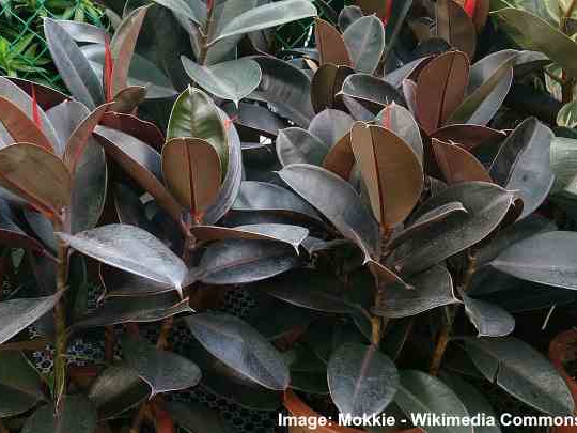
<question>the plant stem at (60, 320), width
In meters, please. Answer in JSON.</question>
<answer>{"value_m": 0.01}</answer>
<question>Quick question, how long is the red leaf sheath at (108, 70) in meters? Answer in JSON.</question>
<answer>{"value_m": 0.09}</answer>
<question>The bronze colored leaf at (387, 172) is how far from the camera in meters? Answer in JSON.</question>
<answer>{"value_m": 1.31}</answer>
